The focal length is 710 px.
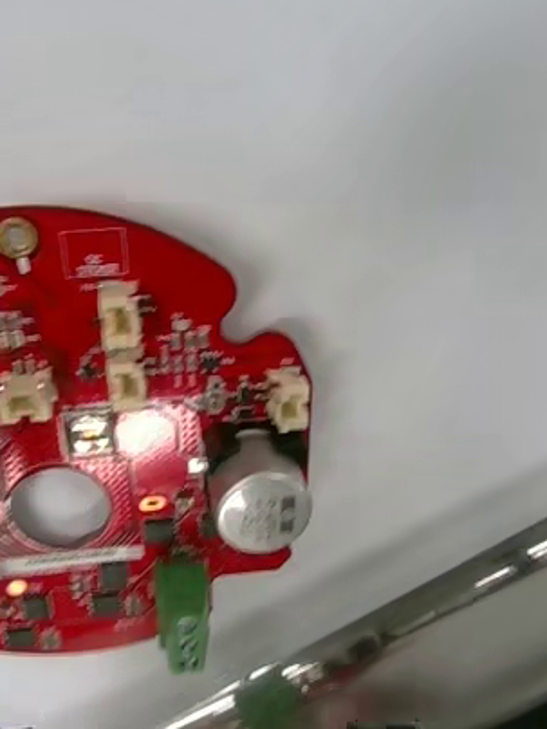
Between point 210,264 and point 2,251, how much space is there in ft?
0.102

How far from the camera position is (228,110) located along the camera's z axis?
11.9 cm

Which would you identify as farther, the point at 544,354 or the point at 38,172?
the point at 544,354

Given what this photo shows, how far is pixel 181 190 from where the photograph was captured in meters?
0.121

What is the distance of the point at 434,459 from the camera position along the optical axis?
5.69 inches

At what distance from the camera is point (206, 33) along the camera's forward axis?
0.379 ft

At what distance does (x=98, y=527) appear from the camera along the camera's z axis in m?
0.131

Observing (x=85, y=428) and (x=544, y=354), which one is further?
(x=544, y=354)

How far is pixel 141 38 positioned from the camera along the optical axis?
0.114 meters

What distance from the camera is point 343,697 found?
5.50 inches

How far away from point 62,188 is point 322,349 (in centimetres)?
5.4

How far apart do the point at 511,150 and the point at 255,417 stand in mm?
65

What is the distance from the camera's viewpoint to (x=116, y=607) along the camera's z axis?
0.444 ft

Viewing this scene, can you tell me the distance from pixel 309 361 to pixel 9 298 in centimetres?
5.5

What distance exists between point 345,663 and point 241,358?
0.234 ft

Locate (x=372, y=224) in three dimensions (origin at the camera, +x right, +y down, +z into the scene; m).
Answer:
(0.017, -0.024, 0.129)

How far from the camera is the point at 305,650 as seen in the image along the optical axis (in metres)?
0.150

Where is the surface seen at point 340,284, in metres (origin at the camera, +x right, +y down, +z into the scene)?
(0.012, -0.014, 0.131)

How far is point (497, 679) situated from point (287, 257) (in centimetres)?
8.8

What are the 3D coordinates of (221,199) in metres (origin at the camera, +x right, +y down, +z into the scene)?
(-0.009, -0.028, 0.122)
